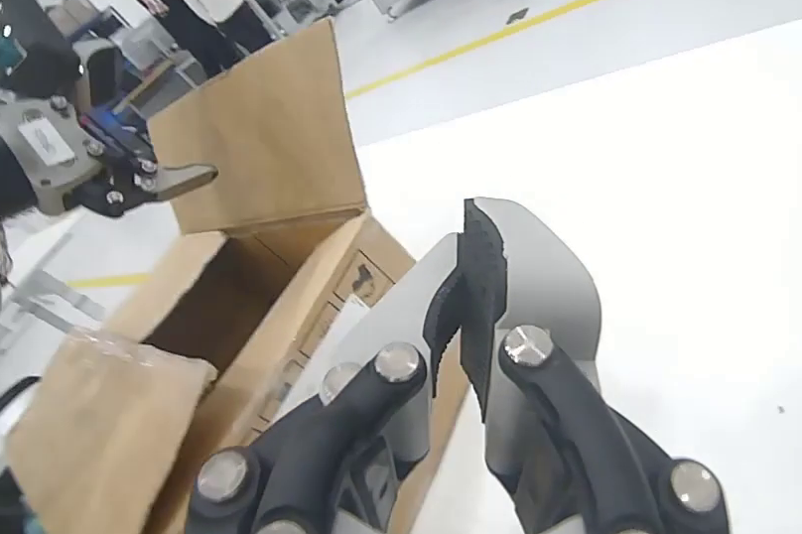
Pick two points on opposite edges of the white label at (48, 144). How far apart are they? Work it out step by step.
Actual size ~ 3.6 cm
Edges: (30, 120), (63, 163)
Size in the image = sqrt((63 - 30)**2 + (163 - 120)**2) = 54 px
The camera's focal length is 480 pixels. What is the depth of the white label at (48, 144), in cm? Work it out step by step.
Distance from the camera = focal length * actual size / size in the image = 480 * 3.6 / 54 = 32.0 cm
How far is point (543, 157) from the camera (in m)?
0.52
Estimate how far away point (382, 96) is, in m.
2.80
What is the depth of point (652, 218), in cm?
38.4
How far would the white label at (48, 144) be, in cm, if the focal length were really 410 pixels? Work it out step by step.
Distance from the camera = focal length * actual size / size in the image = 410 * 3.6 / 54 = 27.3 cm
